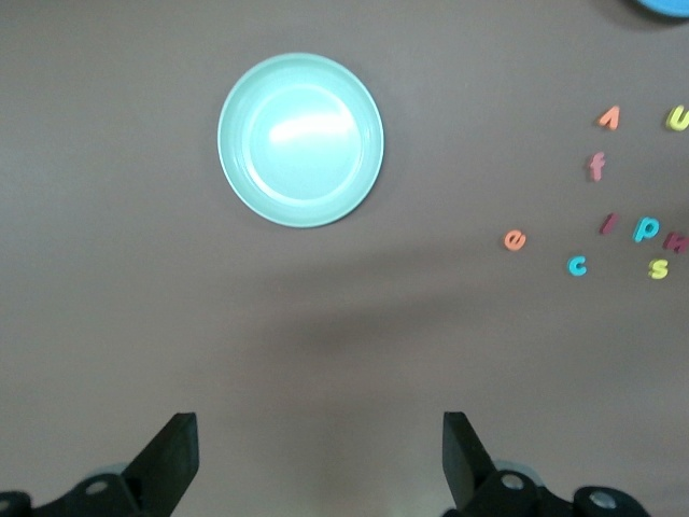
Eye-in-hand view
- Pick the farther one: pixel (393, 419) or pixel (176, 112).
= pixel (393, 419)
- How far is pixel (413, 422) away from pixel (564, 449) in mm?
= 226
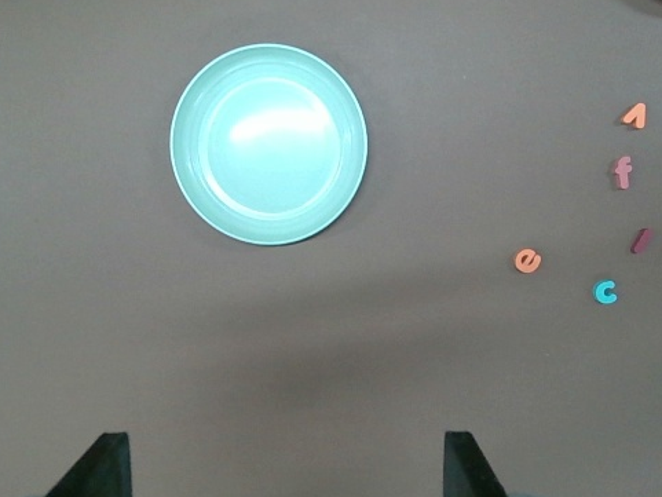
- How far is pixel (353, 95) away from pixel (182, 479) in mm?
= 460
